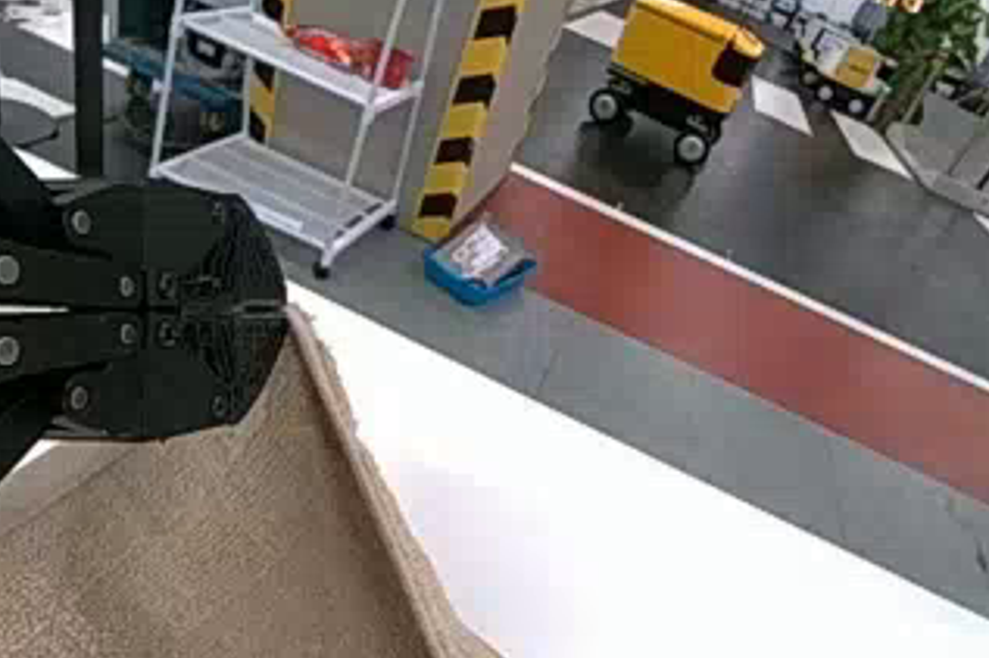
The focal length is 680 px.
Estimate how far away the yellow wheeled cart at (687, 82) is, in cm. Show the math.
Actual size ~ 72.1 cm
Opposite edges: (613, 48), (735, 105)
Size in pixels = sqrt((735 - 613)**2 + (105 - 48)**2) = 135 px
Distance = focal length * actual size / size in pixels = 680 * 72.1 / 135 = 363.2 cm
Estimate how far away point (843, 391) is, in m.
2.273
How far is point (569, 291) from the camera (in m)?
2.200
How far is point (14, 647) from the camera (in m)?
0.210
